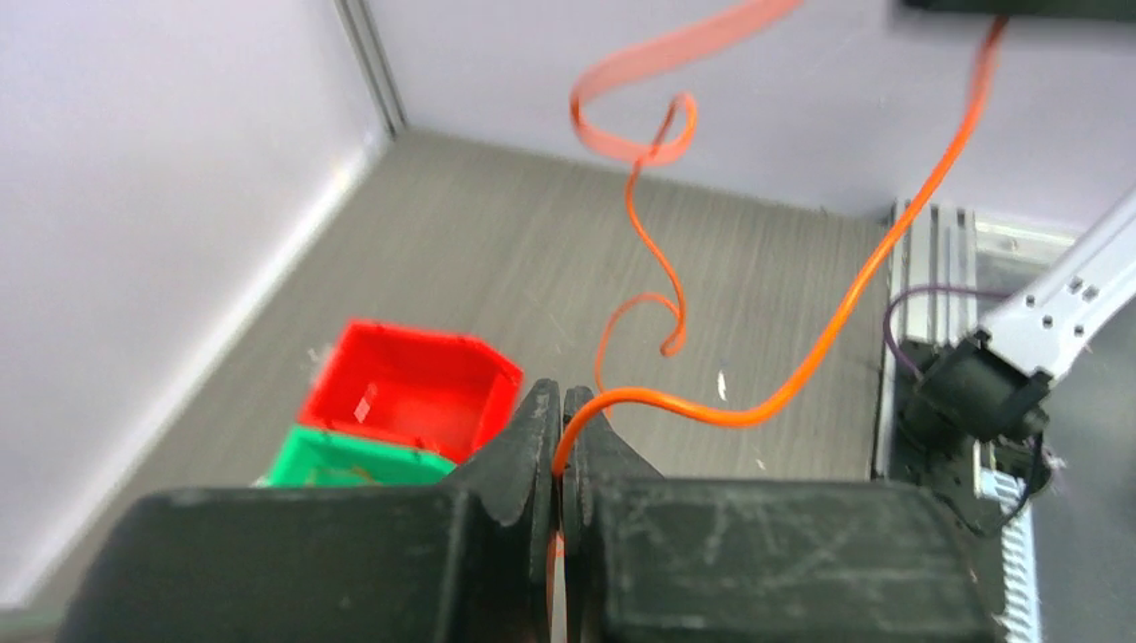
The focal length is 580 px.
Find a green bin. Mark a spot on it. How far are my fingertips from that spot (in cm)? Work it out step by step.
Where the fingertips would meet: pixel (558, 394), depth: about 14.9 cm
Green bin: pixel (324, 458), depth: about 55.2 cm
Forward = object depth - fingertip depth = 55.2 - 14.9 = 40.3 cm
Right of the fingertips: about -23.0 cm
Down from the fingertips: about 11.0 cm
Total distance = sqrt(forward^2 + right^2 + down^2) = sqrt(40.3^2 + (-23.0)^2 + 11.0^2) = 47.7 cm
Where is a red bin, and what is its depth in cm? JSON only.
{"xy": [415, 387], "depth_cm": 62.9}
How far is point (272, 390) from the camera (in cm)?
64.0
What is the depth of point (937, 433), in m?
0.520
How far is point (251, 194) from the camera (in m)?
0.691
